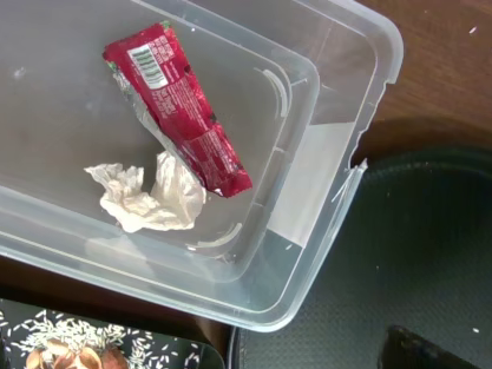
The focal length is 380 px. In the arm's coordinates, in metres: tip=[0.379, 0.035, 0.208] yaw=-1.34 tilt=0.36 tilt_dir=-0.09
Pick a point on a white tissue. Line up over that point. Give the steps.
White tissue: pixel (163, 211)
Where the gripper would land: (165, 230)
Error right in the picture ≈ -0.001 m
Error up in the picture ≈ 0.014 m
Picture right, in the arm's axes = (cos(yaw), sin(yaw)) = (cos(-1.34), sin(-1.34)) = (0.229, -0.973)
Picture up, in the arm's axes = (-sin(yaw), cos(yaw)) = (0.973, 0.229)
Move = error right × picture right + error up × picture up = -0.001 × (0.229, -0.973) + 0.014 × (0.973, 0.229) = (0.013, 0.004) m
New position = tip + move = (0.379, 0.035) + (0.013, 0.004) = (0.392, 0.039) m
Distance to move = √(0.013² + 0.004²) = 0.014 m
Lined up already (within 0.02 m)? 0.014 < 0.02, so yes
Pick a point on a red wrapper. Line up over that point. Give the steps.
Red wrapper: pixel (146, 59)
Where the gripper would land: (165, 230)
Error right in the picture ≈ -0.013 m
Error up in the picture ≈ 0.121 m
Picture right, in the arm's axes = (cos(yaw), sin(yaw)) = (cos(-1.34), sin(-1.34)) = (0.229, -0.973)
Picture up, in the arm's axes = (-sin(yaw), cos(yaw)) = (0.973, 0.229)
Move = error right × picture right + error up × picture up = -0.013 × (0.229, -0.973) + 0.121 × (0.973, 0.229) = (0.115, 0.040) m
New position = tip + move = (0.379, 0.035) + (0.115, 0.040) = (0.494, 0.075) m
Distance to move = √(0.115² + 0.040²) = 0.122 m
Lined up already (within 0.02 m)? 0.122 ≥ 0.02, so no
